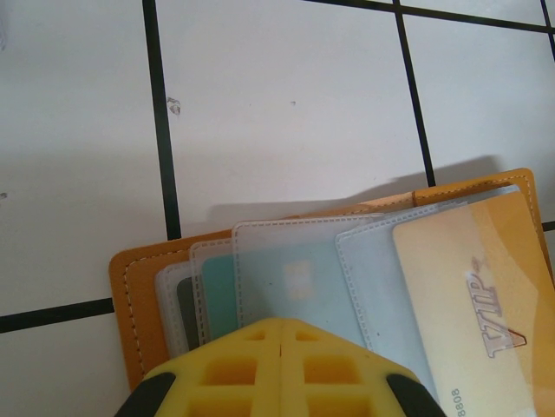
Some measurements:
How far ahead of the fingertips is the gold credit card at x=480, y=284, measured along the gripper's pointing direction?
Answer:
0.9 inches
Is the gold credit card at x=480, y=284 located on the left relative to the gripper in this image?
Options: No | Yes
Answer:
No
